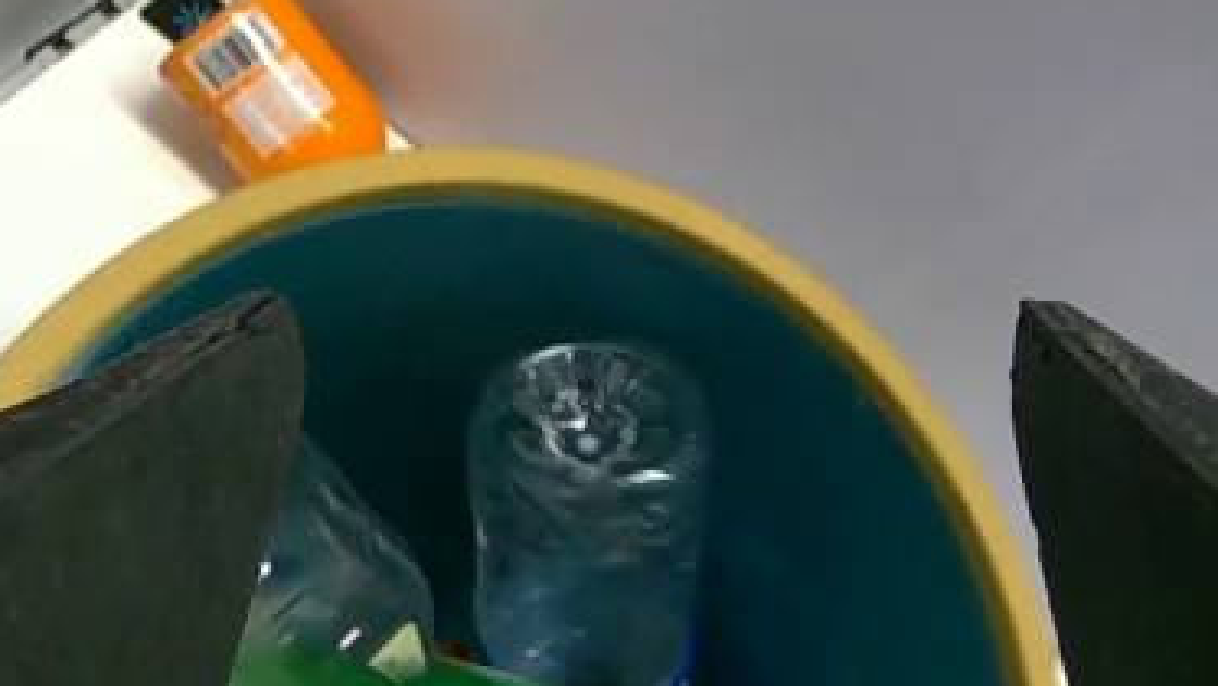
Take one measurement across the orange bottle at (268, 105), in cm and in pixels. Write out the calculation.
Actual span ≈ 5.8 cm
Edges: (223, 142), (335, 52)
Apparent span = √((335 − 223)² + (142 − 52)²) = 144 px
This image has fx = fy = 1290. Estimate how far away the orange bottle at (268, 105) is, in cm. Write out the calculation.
Distance = focal length × actual span ÷ apparent span = 1290 × 5.8 ÷ 144 = 52.0 cm
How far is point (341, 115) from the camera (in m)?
0.528
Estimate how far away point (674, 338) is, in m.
0.346
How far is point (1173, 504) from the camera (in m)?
0.097
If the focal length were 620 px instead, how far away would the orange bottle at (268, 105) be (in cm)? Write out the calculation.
Distance = focal length × actual span ÷ apparent span = 620 × 5.8 ÷ 144 = 25.0 cm
